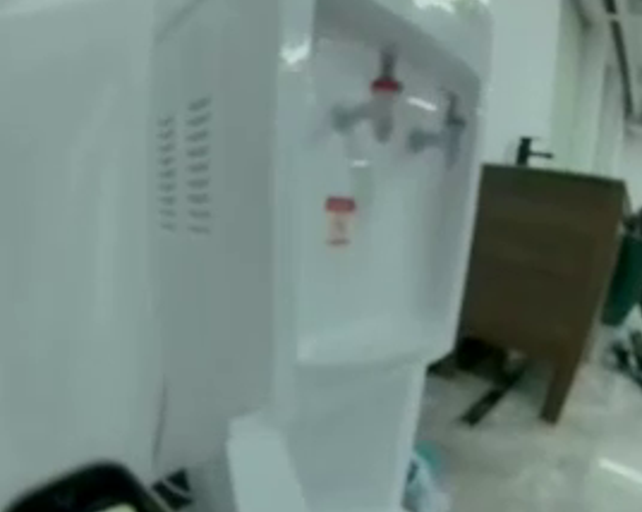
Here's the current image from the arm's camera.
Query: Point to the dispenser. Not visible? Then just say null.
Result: (331, 228)
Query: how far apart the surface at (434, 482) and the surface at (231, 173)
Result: Looks like 27.2 in.
